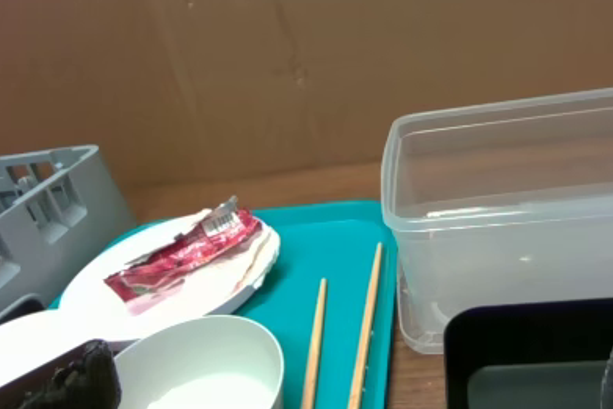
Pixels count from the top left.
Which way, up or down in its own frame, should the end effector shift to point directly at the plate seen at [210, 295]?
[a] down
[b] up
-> a
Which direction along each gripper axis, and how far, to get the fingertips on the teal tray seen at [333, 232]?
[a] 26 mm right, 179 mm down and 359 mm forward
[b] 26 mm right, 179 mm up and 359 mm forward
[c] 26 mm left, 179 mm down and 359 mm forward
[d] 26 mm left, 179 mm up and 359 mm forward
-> c
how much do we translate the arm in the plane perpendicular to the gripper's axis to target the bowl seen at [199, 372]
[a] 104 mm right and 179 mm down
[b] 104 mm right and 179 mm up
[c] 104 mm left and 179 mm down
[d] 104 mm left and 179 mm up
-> c
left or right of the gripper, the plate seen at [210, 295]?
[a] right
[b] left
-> b
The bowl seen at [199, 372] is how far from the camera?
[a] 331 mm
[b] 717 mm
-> a
